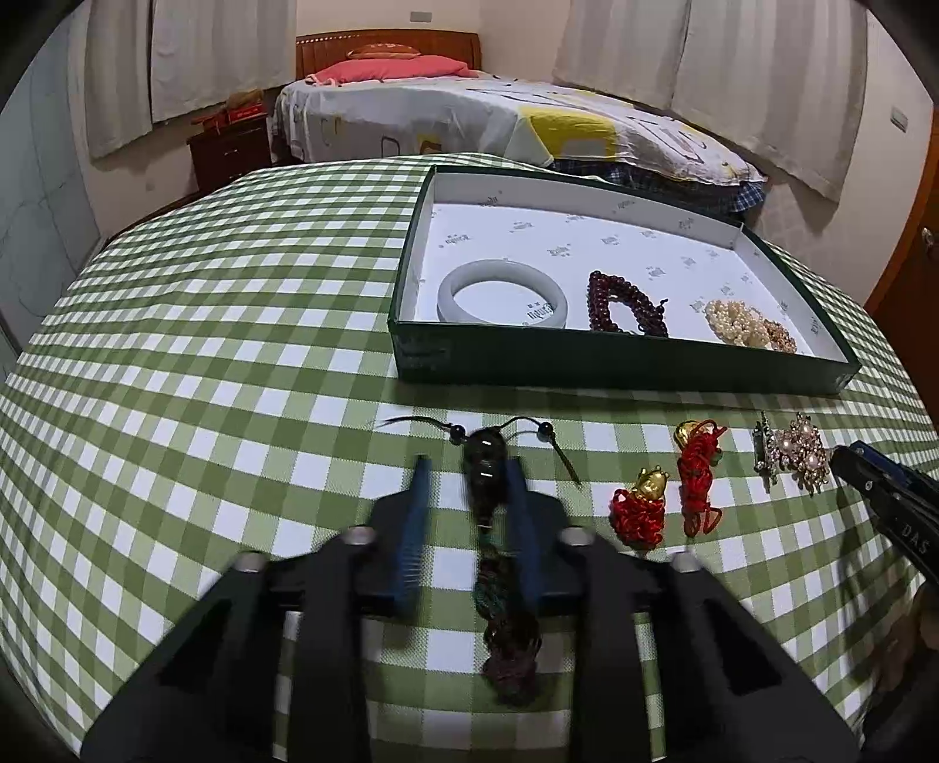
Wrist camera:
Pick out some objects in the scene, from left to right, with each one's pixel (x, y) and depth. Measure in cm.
brown wooden nightstand: [220, 156]; 129.5 cm
black beaded necklace: [512, 638]; 8.7 cm
white jade bangle: [522, 274]; 20.6 cm
bed: [572, 131]; 45.9 cm
black beaded necklace: [603, 288]; 19.9 cm
red cord gold charm: [637, 517]; 11.0 cm
red cord gold charm: [698, 441]; 13.2 cm
pearl bracelet: [736, 323]; 18.9 cm

